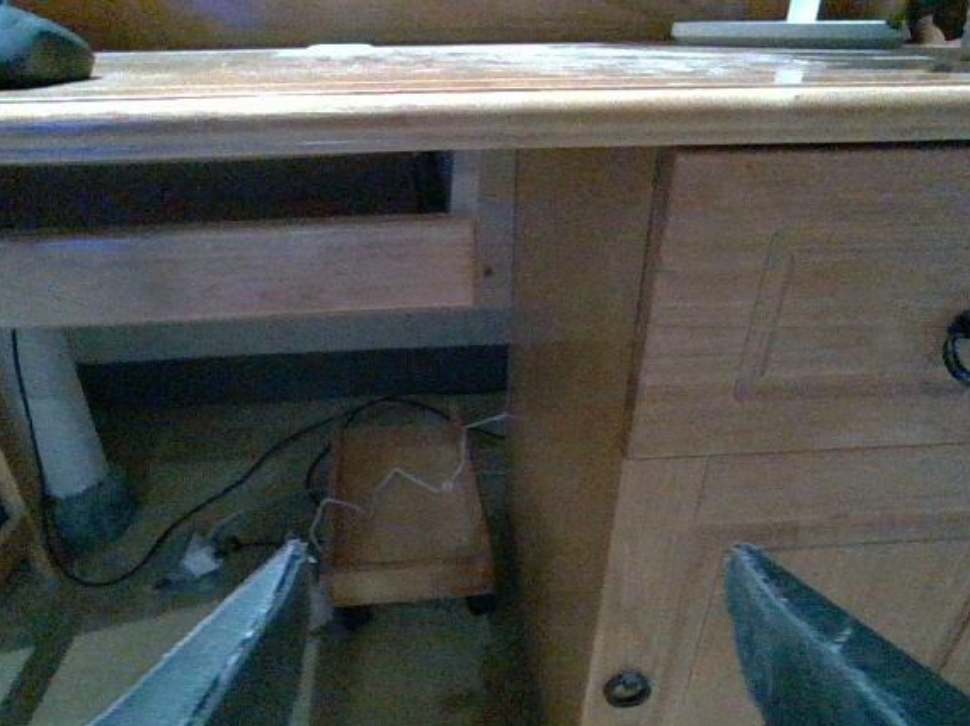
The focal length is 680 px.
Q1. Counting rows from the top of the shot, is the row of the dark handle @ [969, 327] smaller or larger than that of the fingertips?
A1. Smaller.

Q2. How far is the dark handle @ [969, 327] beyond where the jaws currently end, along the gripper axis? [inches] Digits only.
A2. 12.0

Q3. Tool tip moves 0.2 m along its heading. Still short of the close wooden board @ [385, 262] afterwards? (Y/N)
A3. Y.

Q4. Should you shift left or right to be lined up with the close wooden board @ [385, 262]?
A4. left

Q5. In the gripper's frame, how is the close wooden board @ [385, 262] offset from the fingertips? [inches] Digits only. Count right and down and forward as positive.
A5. [-1.8, 1.4, 10.3]

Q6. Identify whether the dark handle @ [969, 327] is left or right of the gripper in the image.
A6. right

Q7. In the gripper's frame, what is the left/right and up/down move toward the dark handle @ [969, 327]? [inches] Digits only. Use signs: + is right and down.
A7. [11.9, 3.4]

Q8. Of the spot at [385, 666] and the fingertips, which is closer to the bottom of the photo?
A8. The spot at [385, 666].

